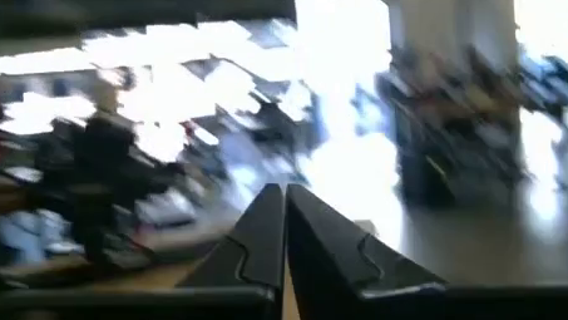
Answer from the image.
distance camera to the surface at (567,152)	391.3cm
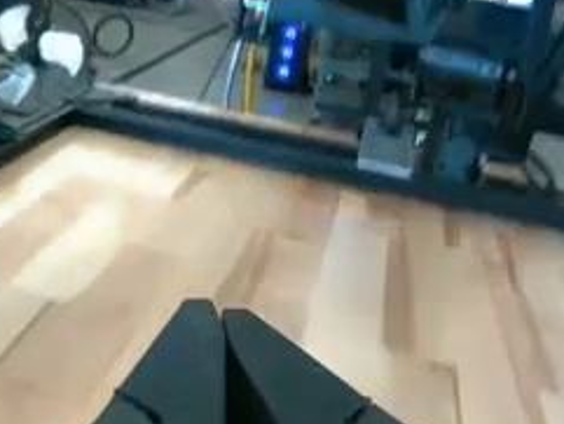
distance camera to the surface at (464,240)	64.2cm
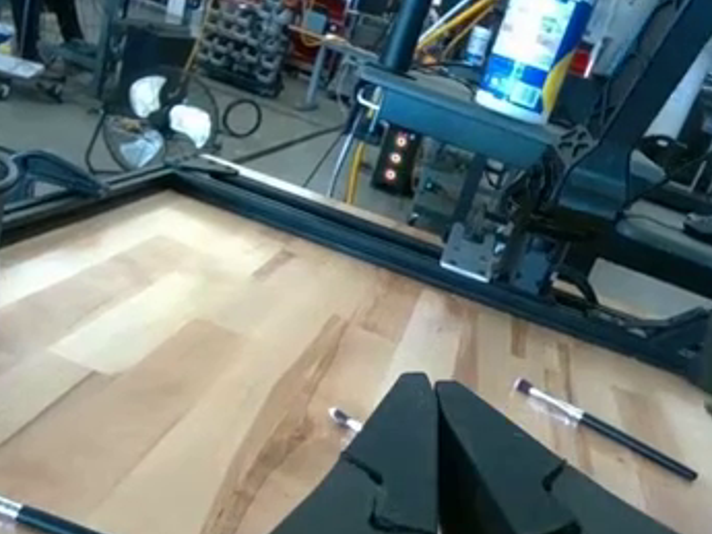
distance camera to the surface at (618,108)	54.0cm
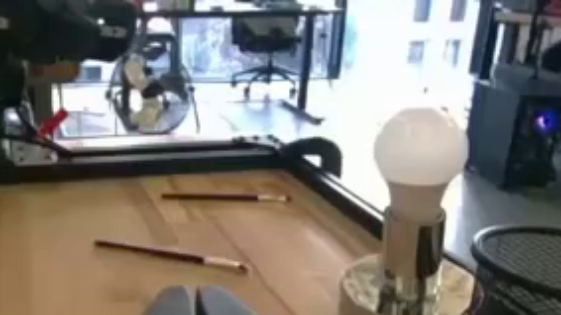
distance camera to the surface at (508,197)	342.0cm
